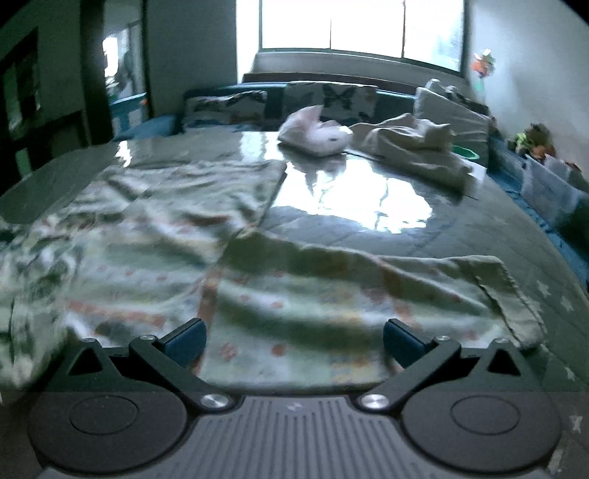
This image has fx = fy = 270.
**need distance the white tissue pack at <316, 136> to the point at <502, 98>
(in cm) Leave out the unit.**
218.4

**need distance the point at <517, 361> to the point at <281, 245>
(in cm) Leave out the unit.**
18.0

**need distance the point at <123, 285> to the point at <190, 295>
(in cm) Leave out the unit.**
6.3

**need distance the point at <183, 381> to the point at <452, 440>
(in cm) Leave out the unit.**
6.5

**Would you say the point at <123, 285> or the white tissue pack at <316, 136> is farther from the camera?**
white tissue pack at <316, 136>

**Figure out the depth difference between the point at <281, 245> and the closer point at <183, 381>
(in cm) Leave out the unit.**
15.3

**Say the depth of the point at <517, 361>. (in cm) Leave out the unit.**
5.9

